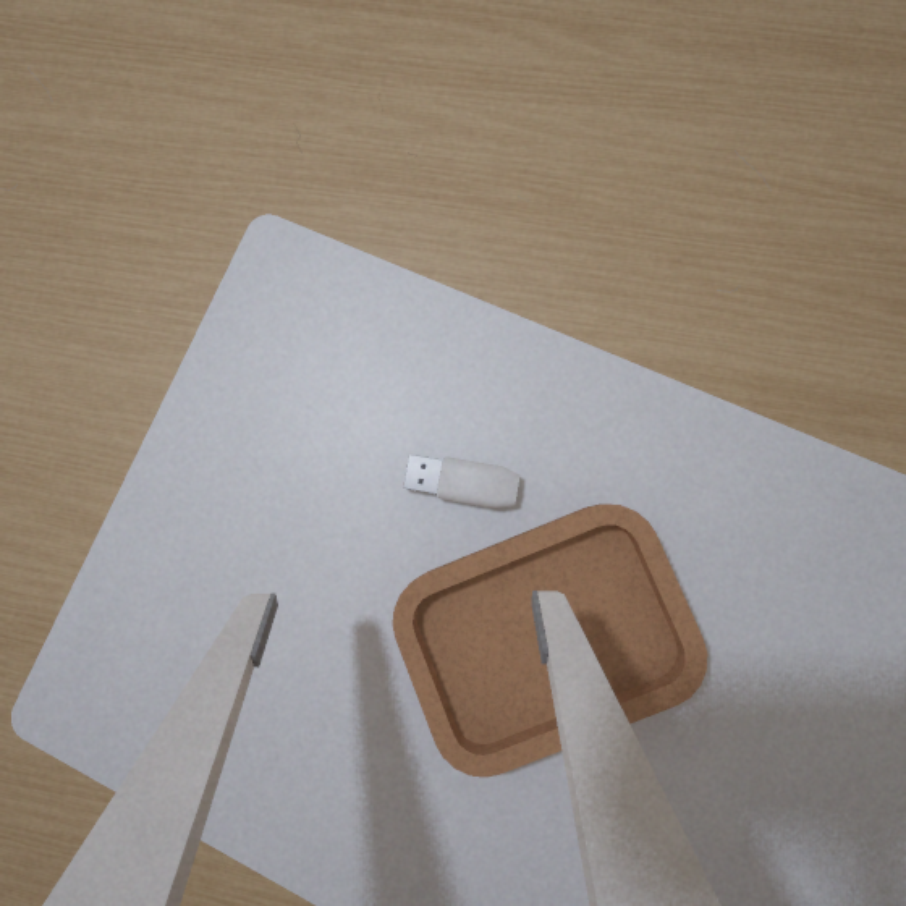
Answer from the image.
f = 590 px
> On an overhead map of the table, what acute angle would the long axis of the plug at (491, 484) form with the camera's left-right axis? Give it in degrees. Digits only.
10
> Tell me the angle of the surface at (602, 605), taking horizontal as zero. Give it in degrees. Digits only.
0
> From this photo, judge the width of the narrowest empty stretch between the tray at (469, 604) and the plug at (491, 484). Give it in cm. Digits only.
0.9
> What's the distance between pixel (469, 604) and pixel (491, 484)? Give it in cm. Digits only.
4.0
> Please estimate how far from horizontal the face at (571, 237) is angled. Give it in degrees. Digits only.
0
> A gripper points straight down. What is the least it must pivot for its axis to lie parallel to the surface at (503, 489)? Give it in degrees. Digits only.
81
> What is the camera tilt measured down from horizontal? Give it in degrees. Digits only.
82
